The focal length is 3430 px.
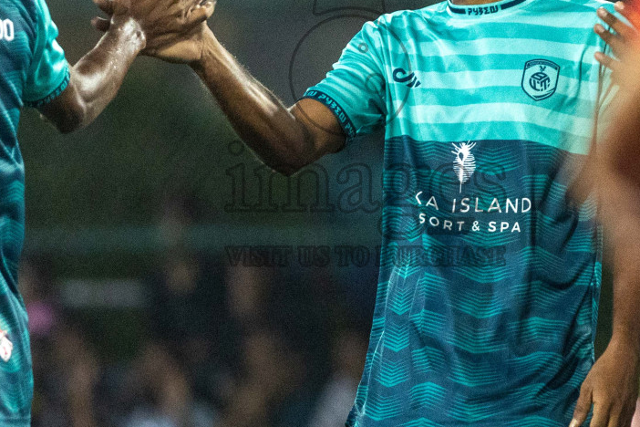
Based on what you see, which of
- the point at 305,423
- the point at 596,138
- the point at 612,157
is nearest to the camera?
the point at 612,157

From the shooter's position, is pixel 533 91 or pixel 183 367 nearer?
pixel 533 91

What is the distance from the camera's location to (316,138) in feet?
24.9

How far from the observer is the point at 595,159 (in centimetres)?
315

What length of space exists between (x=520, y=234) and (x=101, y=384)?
8620 millimetres

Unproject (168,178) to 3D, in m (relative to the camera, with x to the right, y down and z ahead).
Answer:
(-0.71, -0.16, 16.04)

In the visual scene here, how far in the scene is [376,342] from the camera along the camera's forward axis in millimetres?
7391

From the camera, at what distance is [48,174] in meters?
16.2

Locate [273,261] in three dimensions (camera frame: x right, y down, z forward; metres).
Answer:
(-0.21, 0.21, 15.28)

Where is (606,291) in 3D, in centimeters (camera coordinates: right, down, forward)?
(111, 30, 1330)

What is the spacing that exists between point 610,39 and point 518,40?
596 mm

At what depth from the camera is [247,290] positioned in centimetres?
1570

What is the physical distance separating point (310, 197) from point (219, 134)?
2.12 feet

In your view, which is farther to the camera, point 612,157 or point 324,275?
point 324,275

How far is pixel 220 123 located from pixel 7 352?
33.5ft

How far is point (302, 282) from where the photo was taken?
1579 cm

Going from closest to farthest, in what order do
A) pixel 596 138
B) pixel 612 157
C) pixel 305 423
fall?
pixel 612 157, pixel 596 138, pixel 305 423

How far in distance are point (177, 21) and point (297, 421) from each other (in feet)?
24.9

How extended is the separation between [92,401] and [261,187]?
1397 mm

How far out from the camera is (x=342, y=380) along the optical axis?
15.2m

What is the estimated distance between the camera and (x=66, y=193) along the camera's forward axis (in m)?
16.1

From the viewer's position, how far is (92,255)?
1582cm

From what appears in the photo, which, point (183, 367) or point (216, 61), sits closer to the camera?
point (216, 61)
